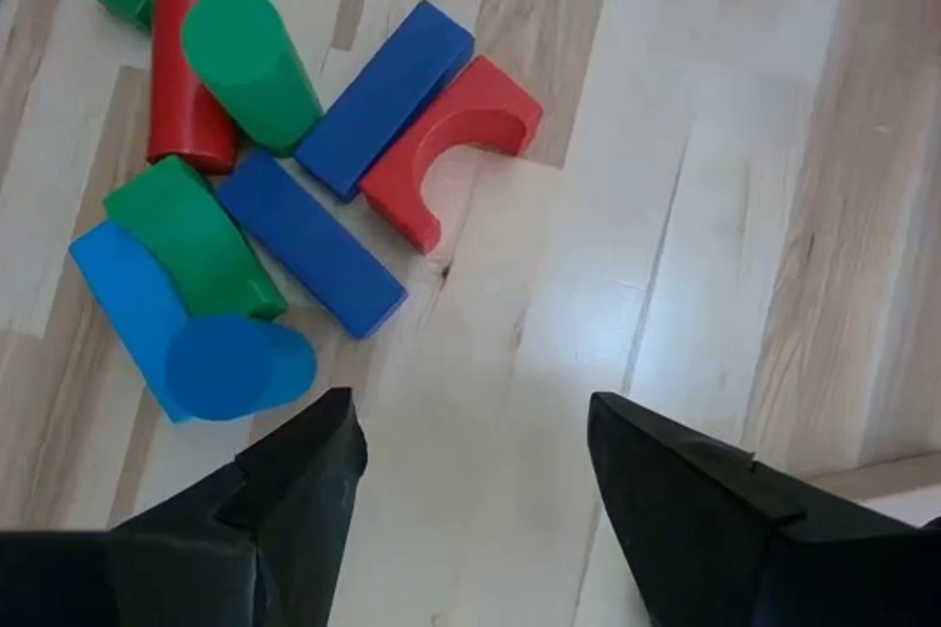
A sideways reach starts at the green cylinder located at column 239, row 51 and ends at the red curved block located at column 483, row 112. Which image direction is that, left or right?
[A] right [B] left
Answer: [A]
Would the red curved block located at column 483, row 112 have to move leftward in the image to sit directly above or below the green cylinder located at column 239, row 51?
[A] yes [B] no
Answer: [A]
